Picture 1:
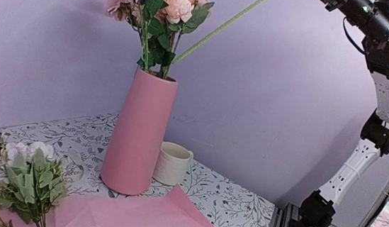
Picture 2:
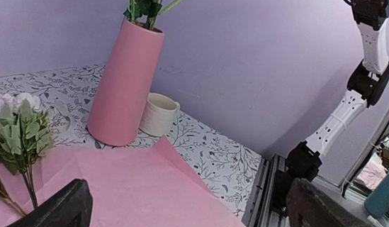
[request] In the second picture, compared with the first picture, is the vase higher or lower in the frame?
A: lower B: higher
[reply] B: higher
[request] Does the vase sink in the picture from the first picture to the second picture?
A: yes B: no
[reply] B: no
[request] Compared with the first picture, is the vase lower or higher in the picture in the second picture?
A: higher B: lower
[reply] A: higher
